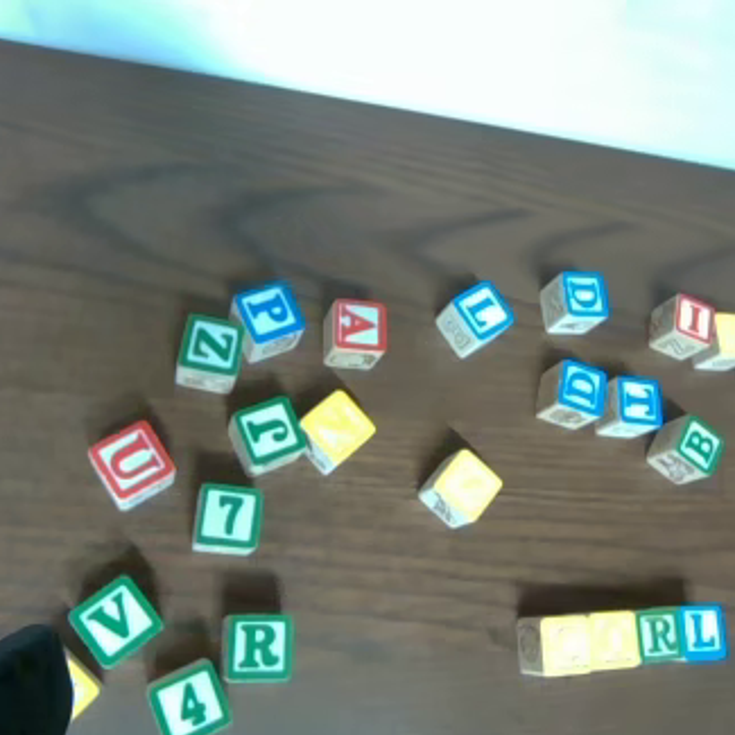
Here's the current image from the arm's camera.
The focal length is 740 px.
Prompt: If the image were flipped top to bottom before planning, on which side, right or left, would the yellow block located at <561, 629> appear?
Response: Right.

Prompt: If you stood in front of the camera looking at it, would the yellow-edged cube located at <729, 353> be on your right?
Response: No.

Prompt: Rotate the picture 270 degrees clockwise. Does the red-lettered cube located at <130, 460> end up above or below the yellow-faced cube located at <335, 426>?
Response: Below.

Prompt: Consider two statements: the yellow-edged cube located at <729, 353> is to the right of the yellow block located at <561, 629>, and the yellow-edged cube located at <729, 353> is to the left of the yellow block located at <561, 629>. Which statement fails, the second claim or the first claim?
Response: The second claim.

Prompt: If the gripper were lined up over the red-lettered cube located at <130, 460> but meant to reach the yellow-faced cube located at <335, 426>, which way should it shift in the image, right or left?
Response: Right.

